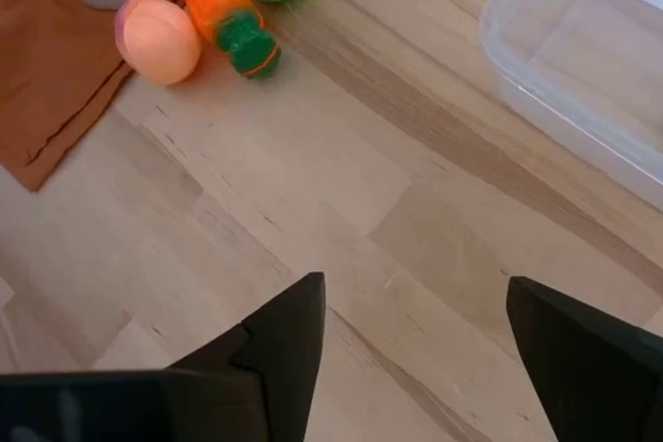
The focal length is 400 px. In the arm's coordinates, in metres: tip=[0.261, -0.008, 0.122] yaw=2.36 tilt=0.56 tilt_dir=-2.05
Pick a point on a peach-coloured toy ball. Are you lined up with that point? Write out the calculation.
Peach-coloured toy ball: pixel (156, 42)
Where the gripper would land: (433, 292)
Offset right in the image: about -0.162 m
Offset up in the image: about 0.151 m
Image right, in the arm's axes = (cos(yaw), sin(yaw)) = (cos(2.36), sin(2.36)) = (-0.710, 0.704)
Image up, in the arm's axes = (-sin(yaw), cos(yaw)) = (-0.704, -0.710)
Move = offset right * image right + offset up * image up = -0.162 * (-0.710, 0.704) + 0.151 * (-0.704, -0.710) = (0.009, -0.221) m
Goal = tip + move = (0.261, -0.008) + (0.009, -0.221) = (0.270, -0.229) m
Distance to move = sqrt(0.009^2 + (-0.221)^2) = 0.221 m
Lined up (within 0.02 m)? 0.221 >= 0.02, so no
